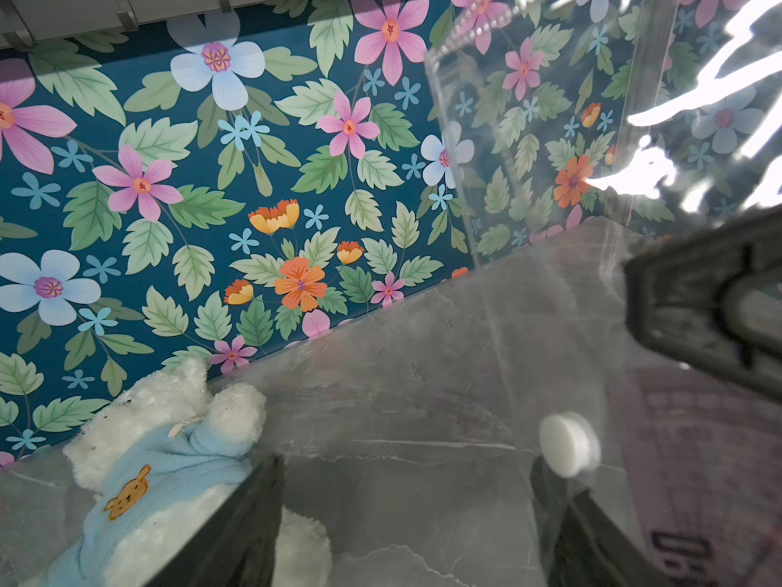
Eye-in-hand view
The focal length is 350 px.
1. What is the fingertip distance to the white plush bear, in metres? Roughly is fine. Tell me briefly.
About 0.31 meters from the white plush bear.
